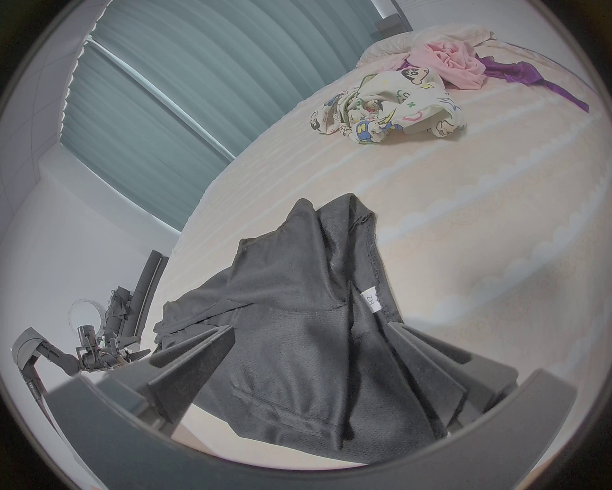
The distance from the camera to point x=259, y=160 is 570 mm.
The straight-line distance between point x=384, y=167 and point x=378, y=149 is 45 mm.
In this image, the depth of point x=384, y=167 is roughly 177 mm.
